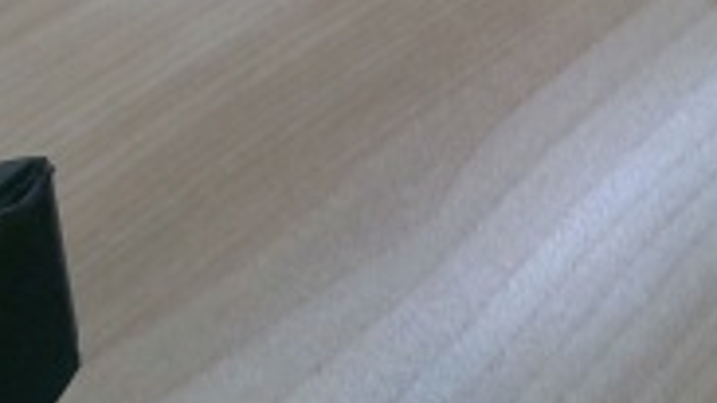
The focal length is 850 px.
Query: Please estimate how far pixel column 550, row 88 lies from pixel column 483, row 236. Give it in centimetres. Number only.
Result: 3.6
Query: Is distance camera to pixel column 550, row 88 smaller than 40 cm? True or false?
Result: True.
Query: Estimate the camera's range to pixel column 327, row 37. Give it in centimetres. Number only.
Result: 18.2
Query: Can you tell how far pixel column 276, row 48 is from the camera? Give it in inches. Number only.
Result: 7.2
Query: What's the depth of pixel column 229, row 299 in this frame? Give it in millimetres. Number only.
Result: 156
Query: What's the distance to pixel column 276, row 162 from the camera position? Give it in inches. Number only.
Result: 6.6
